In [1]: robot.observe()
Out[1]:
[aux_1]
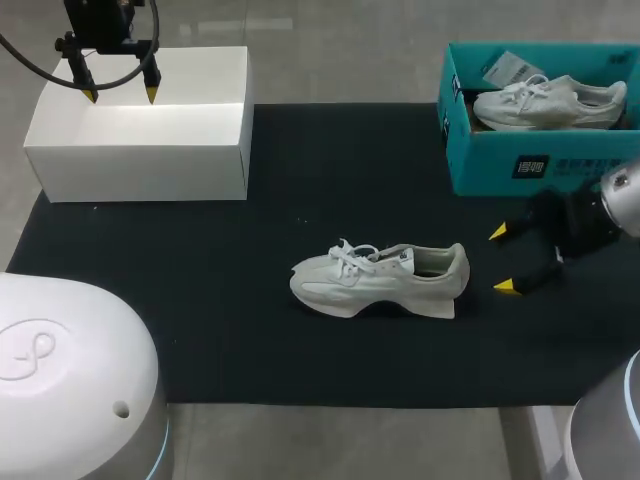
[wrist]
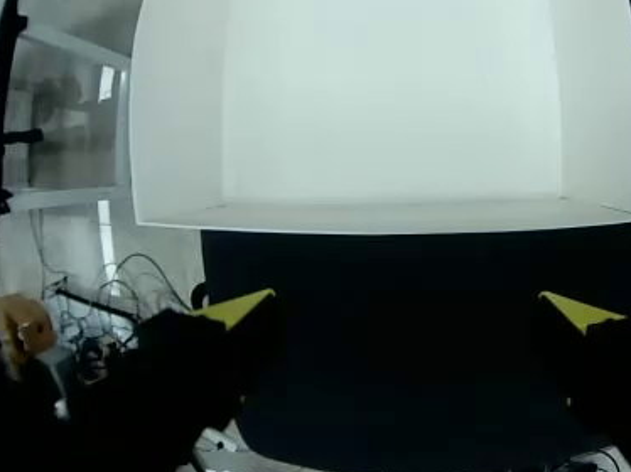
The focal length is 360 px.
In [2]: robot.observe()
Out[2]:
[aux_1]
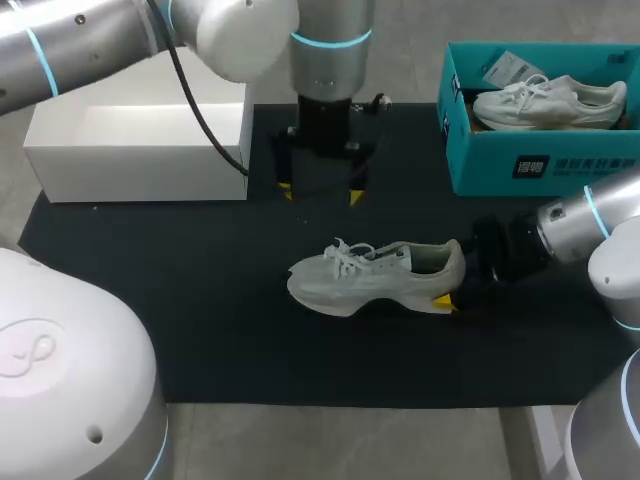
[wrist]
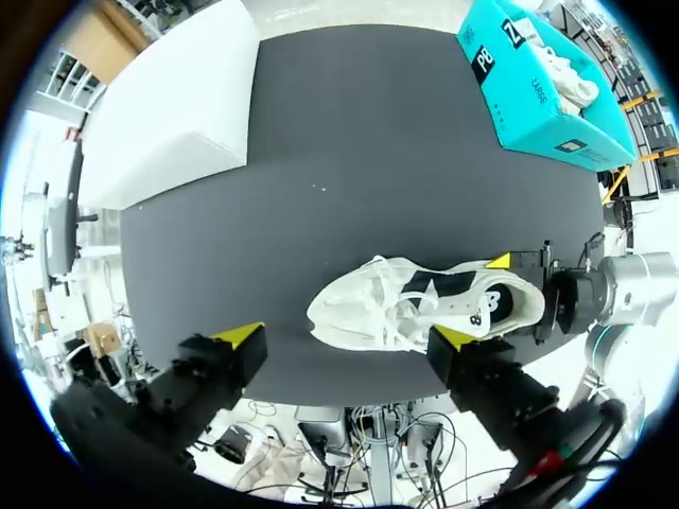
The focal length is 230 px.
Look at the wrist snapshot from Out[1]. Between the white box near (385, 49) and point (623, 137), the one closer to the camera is point (623, 137).
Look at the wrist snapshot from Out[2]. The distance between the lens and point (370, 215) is 29.1 centimeters.
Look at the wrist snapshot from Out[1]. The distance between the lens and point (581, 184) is 25.4 centimeters.
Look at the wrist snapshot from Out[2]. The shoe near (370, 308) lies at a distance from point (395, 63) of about 38.8 centimeters.
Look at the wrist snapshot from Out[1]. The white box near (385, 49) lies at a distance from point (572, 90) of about 19.2 centimeters.
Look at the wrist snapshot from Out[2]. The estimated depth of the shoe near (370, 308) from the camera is 22.7 centimeters.
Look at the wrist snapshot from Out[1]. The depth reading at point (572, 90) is 24.6 centimeters.
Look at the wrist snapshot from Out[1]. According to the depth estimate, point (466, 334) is 35.2 centimeters from the camera.
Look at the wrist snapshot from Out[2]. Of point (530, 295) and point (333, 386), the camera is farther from point (333, 386).
